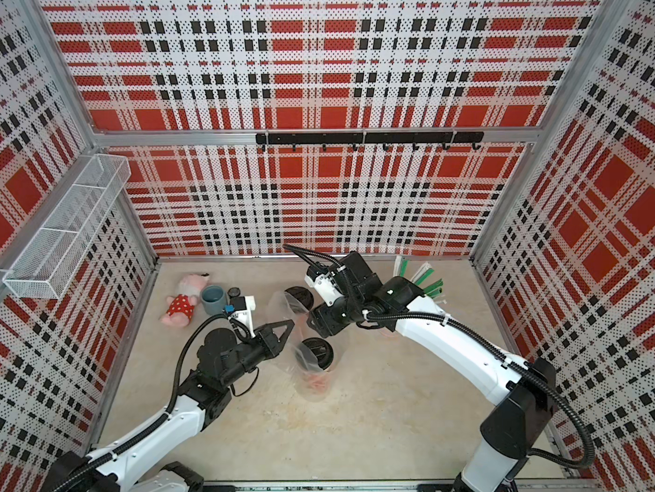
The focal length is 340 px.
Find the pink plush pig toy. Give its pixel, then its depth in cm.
(179, 311), 100.9 cm
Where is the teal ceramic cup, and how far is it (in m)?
(212, 294), 1.057 m
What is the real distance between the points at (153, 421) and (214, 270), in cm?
74.7
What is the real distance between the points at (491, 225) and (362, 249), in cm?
42.8
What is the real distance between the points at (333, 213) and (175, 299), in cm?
58.6
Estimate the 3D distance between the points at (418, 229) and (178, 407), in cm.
98.0
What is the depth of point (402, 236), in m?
1.236
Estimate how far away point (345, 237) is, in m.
1.246
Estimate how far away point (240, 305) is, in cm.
71.3
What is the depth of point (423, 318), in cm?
52.9
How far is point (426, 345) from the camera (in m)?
0.532
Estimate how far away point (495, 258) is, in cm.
117.4
